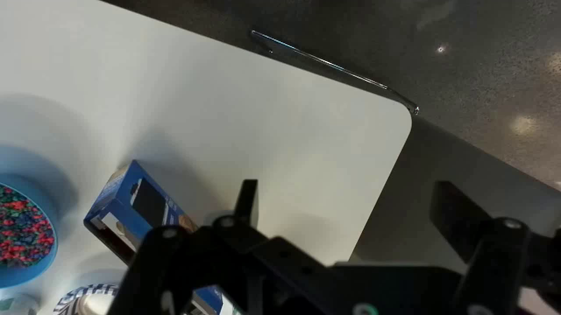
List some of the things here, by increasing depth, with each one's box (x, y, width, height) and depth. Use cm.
blue cardboard box: [84, 160, 138, 155], 37.0 cm
blue bowl: [0, 175, 58, 113], 45.8 cm

